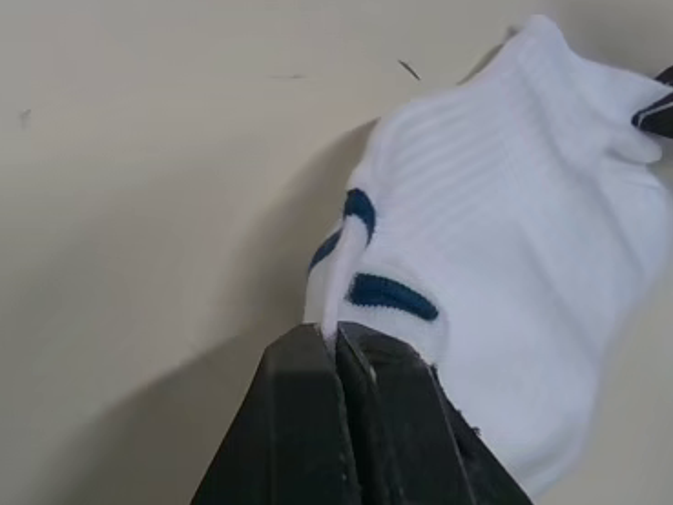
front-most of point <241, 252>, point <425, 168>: Point <241, 252>.
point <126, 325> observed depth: 0.101 metres.
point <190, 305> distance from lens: 0.109 metres.
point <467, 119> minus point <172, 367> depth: 0.075 metres.
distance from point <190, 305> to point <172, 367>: 0.011 metres.
